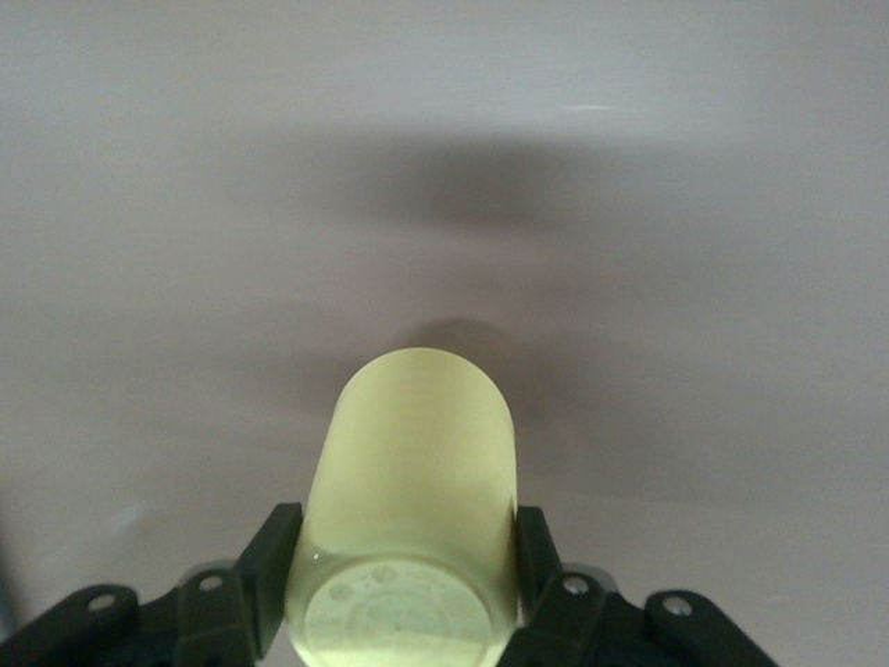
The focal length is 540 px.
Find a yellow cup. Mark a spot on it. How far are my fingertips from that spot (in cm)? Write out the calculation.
Where the fingertips would meet: pixel (412, 531), depth ≈ 16.4 cm
Yellow cup: pixel (403, 580), depth ≈ 11.9 cm
Forward = object depth − fingertip depth = 11.9 − 16.4 = -4.5 cm
Right of the fingertips ≈ 0.1 cm
Down from the fingertips ≈ -0.5 cm
Distance = √(forward² + right² + down²) = √((-4.5)² + 0.1² + (-0.5)²) = 4.5 cm
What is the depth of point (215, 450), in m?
0.285
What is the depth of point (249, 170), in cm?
23.3
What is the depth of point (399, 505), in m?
0.127
